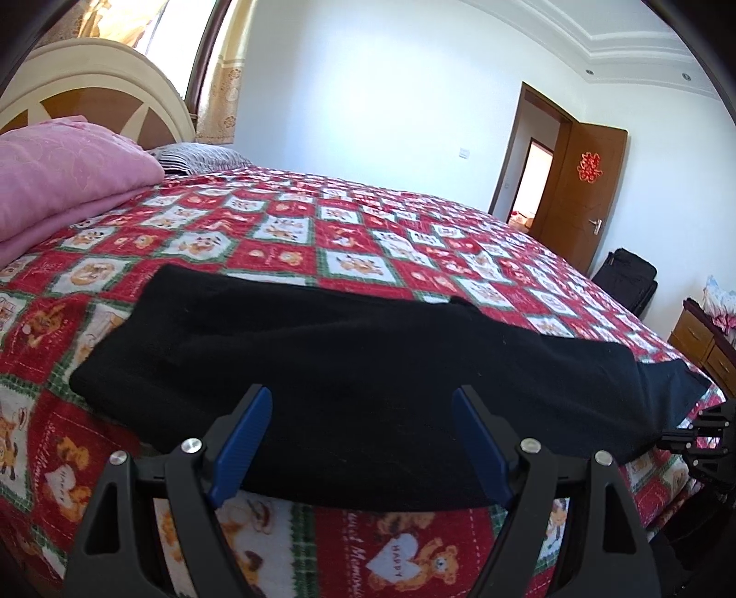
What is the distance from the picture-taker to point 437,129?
6.602 feet

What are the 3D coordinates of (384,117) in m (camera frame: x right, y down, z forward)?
(0.213, -1.637, 1.937)

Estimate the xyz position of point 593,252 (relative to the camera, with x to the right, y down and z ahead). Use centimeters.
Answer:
(220.2, -57.9, 191.8)

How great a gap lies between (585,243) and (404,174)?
6.183 ft

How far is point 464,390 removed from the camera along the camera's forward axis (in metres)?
0.10

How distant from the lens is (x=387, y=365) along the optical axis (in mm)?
164

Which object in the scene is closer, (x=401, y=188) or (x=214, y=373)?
(x=214, y=373)

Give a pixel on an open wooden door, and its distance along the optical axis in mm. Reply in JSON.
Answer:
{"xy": [584, 193], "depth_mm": 1938}

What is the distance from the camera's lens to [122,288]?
18.2 centimetres

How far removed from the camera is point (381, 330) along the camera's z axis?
178 mm

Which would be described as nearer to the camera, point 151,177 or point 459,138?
point 151,177

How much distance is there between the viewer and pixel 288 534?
97 mm

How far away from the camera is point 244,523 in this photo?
94 millimetres

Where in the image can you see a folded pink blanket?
(60, 184)

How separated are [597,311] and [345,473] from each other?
0.70 meters

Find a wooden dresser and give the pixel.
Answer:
(708,345)

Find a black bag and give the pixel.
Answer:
(630, 281)

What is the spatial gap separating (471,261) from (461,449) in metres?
0.45

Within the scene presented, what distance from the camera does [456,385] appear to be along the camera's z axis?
6.61 inches

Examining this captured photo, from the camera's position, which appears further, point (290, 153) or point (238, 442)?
point (290, 153)

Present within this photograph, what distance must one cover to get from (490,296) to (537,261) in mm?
470
